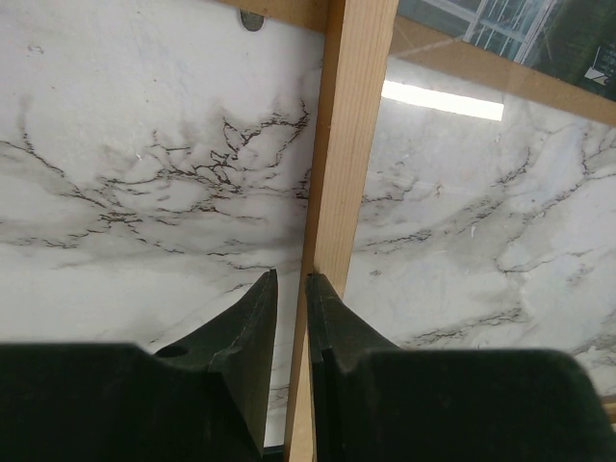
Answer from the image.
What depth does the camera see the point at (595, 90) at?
15.0 cm

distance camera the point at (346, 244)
14.7 cm

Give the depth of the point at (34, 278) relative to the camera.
15.4 cm

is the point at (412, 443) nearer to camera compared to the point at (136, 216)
yes

